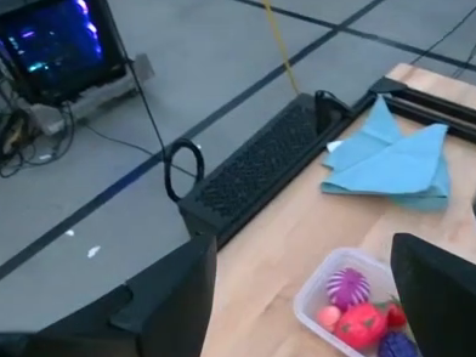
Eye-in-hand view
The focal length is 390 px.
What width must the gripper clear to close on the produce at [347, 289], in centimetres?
5.3
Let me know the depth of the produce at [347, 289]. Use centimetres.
49.2
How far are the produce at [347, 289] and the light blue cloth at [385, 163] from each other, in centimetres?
26.4
